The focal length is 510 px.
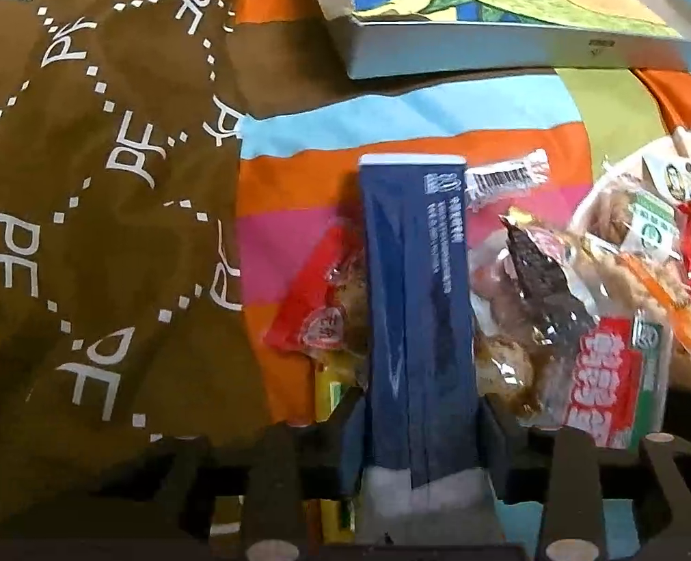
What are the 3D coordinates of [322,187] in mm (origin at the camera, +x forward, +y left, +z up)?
(234, 11, 43)

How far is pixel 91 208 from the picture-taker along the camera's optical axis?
18.2 cm

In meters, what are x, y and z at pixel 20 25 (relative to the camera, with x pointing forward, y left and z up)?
(0.191, 0.165, 0.122)

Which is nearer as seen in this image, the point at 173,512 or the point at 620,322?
the point at 173,512

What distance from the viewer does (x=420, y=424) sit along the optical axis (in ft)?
0.45

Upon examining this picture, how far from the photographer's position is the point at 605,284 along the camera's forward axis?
0.667 ft

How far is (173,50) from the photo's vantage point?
221mm

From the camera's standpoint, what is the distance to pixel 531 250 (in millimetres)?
199

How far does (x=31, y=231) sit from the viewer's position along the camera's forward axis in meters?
0.17

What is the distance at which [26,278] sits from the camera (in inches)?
6.35

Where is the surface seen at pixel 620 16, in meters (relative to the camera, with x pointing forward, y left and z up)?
(0.365, -0.236, 0.239)

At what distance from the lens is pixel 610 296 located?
0.20m

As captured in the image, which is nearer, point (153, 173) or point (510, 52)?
point (153, 173)

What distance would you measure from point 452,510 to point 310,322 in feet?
0.30

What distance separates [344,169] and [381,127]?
4.1 cm

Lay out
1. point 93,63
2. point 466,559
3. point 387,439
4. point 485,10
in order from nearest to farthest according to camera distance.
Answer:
point 466,559 < point 387,439 < point 93,63 < point 485,10

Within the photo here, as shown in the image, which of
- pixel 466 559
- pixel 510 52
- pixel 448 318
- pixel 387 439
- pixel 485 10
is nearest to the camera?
pixel 466 559

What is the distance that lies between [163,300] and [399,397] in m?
0.08

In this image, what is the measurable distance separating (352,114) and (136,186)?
131mm

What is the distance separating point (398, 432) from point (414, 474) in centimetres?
1.4

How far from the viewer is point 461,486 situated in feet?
0.40

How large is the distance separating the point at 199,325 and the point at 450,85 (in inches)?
7.81
